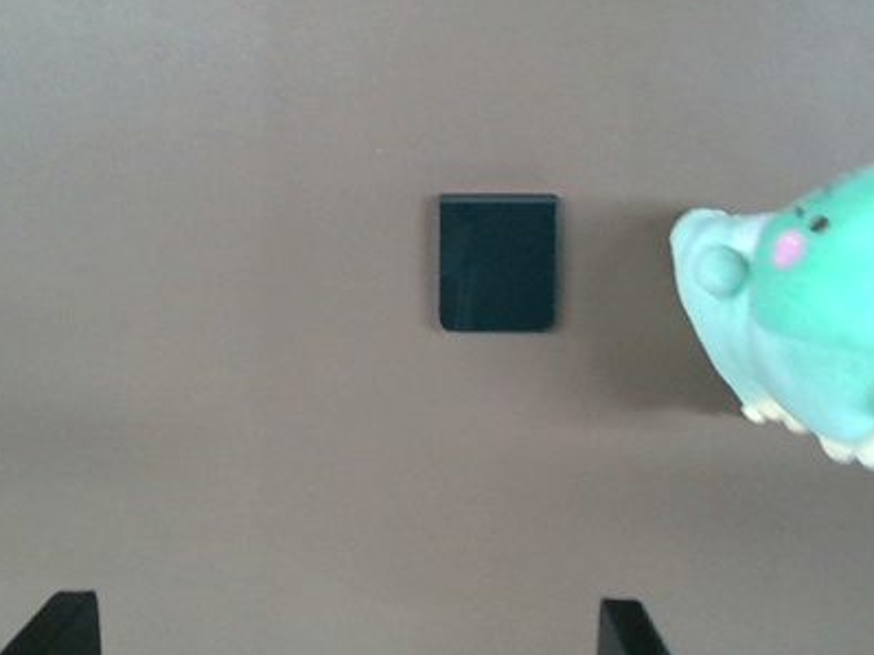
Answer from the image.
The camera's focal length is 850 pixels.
State the lateral offset of the green plush toy with respect to the gripper tips. (in cm) Digits only. Count right as positive.
+19.5
Per the end effector's camera, does it need to go up or down to point at the green plush toy?
up
Determine if the end effector, advanced 10 centimeters along its pointing direction, would still be short of the green plush toy. Return a boolean.
True
